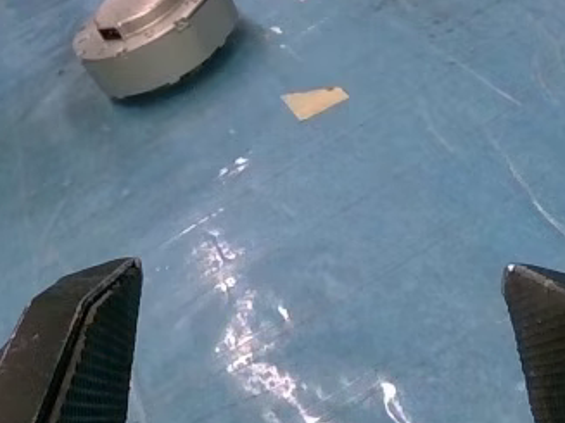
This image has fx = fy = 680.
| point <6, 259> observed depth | 33 centimetres. |
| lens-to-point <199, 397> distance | 22 centimetres. |
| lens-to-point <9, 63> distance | 52 centimetres. |
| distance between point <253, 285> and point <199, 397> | 5 centimetres. |
